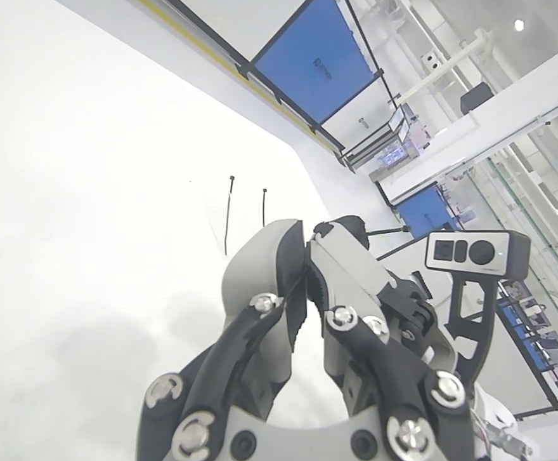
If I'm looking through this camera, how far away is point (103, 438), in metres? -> around 0.187 m
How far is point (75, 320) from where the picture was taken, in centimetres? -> around 20.2 cm
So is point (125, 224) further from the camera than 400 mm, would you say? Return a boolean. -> false
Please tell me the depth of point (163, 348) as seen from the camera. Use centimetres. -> around 24.0 cm
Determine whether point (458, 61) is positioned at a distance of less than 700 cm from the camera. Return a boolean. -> true
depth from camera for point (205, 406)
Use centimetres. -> around 6.6 cm
